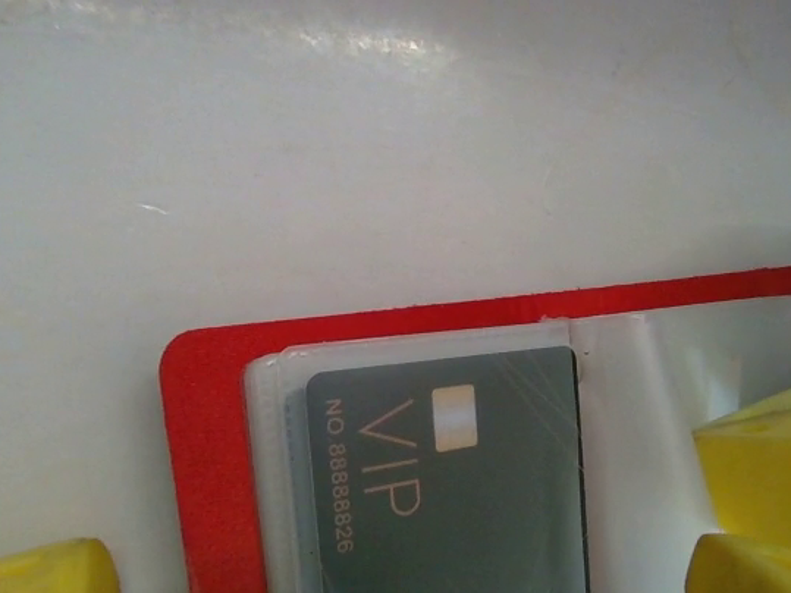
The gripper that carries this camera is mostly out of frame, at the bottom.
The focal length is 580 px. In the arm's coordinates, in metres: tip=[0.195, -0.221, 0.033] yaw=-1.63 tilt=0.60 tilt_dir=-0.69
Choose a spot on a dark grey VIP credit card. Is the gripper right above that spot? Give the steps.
Dark grey VIP credit card: pixel (449, 505)
Spot straight below the gripper: (390, 558)
Error right in the picture: about 0.012 m
Error up in the picture: about 0.008 m
Picture right, in the arm's axes = (cos(yaw), sin(yaw)) = (cos(-1.63), sin(-1.63)) = (-0.059, -0.998)
Picture up, in the arm's axes = (-sin(yaw), cos(yaw)) = (0.998, -0.059)
Move = error right * picture right + error up * picture up = 0.012 * (-0.059, -0.998) + 0.008 * (0.998, -0.059) = (0.007, -0.012) m
New position = tip + move = (0.195, -0.221) + (0.007, -0.012) = (0.202, -0.233) m
Distance to move = sqrt(0.007^2 + (-0.012)^2) = 0.014 m
Lined up (within 0.02 m)? 0.014 < 0.02, so yes
